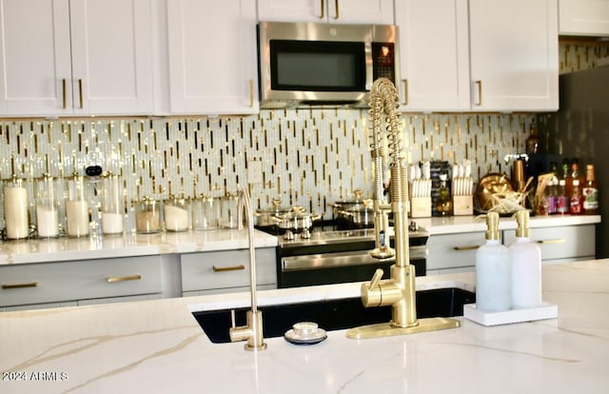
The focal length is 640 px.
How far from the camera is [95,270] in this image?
106 inches

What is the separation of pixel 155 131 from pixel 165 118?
0.31ft

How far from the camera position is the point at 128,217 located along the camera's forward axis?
134 inches

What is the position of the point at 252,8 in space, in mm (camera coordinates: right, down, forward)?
(-257, -937, 3164)

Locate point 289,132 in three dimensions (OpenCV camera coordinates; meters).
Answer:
(-0.08, -0.36, 3.60)

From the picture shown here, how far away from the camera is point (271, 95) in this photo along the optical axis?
3.13 m

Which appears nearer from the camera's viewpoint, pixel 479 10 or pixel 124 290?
pixel 124 290

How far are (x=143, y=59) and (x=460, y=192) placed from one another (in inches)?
75.0

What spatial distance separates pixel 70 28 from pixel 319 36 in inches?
46.8

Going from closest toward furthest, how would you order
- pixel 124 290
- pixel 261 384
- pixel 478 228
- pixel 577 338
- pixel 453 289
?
pixel 261 384 < pixel 577 338 < pixel 453 289 < pixel 124 290 < pixel 478 228

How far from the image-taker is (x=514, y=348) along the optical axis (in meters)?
1.16

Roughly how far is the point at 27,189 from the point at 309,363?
256 cm

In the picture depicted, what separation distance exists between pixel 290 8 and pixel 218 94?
58cm

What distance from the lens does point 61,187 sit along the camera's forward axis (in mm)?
3285

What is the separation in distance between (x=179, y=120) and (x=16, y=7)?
0.94m

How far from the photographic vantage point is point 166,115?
3.16 m

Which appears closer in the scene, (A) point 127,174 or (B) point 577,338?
(B) point 577,338

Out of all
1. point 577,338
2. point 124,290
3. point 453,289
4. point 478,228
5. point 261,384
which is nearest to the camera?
point 261,384

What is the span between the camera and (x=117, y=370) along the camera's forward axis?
1.09 metres

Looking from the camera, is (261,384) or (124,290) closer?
(261,384)

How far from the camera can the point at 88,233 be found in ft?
10.6

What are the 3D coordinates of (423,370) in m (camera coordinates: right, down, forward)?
(0.20, 0.29, 1.06)

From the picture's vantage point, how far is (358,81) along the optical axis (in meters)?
3.30
